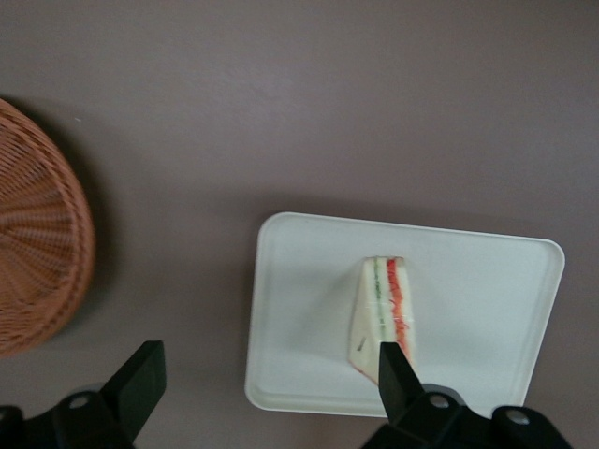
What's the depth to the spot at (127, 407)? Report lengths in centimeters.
approximately 11.5 cm

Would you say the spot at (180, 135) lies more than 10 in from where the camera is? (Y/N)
Y

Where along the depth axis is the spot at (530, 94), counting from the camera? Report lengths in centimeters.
approximately 40.4 cm

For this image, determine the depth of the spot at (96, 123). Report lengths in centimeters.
approximately 39.0 cm

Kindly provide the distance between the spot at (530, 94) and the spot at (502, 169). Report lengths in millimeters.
approximately 87 mm

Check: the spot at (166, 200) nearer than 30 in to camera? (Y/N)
Y

